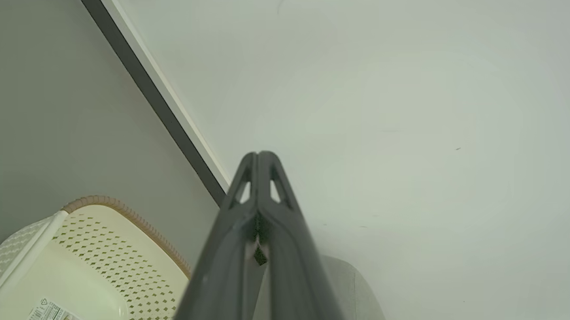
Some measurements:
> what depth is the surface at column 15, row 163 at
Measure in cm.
approximately 41.3 centimetres
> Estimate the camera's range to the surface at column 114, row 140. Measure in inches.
approximately 23.0 inches
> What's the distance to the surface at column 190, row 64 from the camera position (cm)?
approximately 63.4 centimetres
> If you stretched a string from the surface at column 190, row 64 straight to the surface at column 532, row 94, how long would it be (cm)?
approximately 65.5 centimetres
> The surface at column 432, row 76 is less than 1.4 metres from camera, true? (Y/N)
Y
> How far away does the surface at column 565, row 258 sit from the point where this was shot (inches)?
approximately 33.6 inches
